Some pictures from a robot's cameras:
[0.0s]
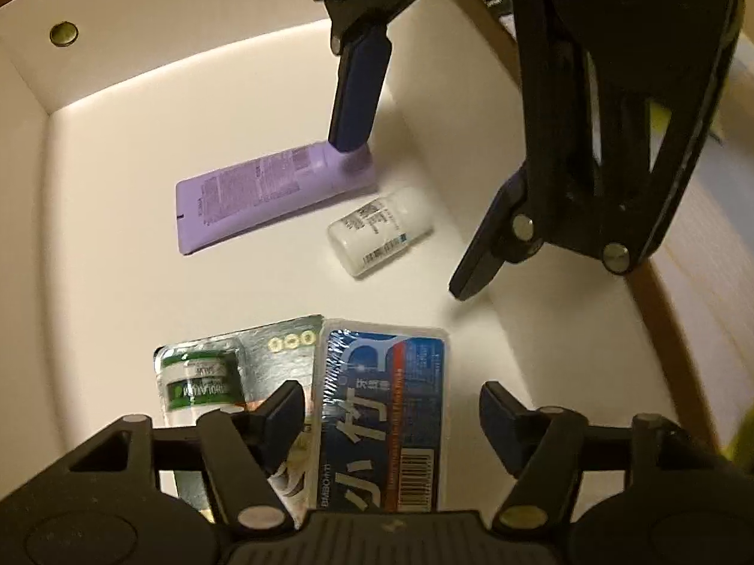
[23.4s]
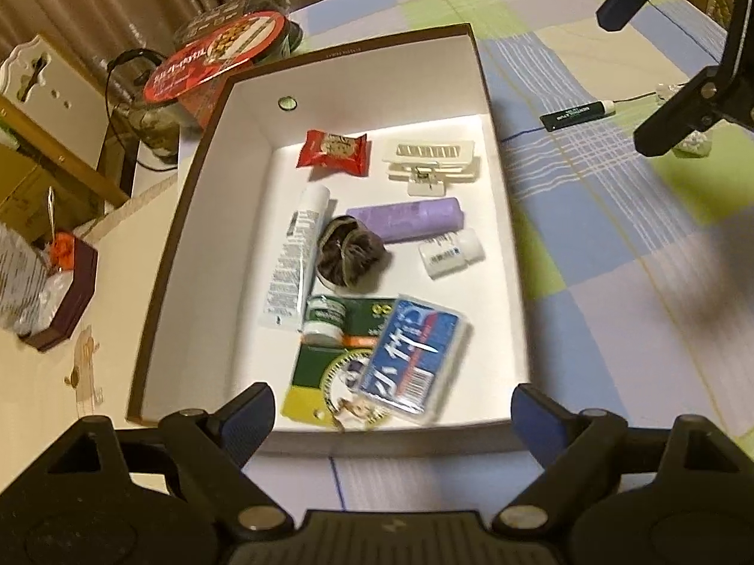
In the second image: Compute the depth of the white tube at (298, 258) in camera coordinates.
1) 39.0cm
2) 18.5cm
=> 1
